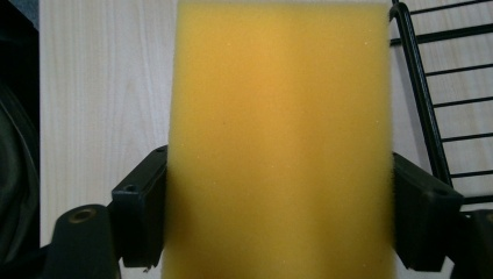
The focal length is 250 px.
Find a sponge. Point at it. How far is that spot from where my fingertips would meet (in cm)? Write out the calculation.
Where the fingertips would meet: at (266, 154), depth ≈ 11.2 cm
Sponge: at (279, 140), depth ≈ 6.5 cm
Ahead = object depth - fingertip depth = 6.5 - 11.2 = -4.7 cm
Right of the fingertips ≈ 0.0 cm
Down from the fingertips ≈ -0.6 cm
Total distance = √(ahead² + right² + down²) = √((-4.7)² + 0.0² + (-0.6)²) = 4.7 cm
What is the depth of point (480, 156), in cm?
15.4
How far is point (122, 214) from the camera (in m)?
0.062
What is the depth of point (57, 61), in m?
0.189
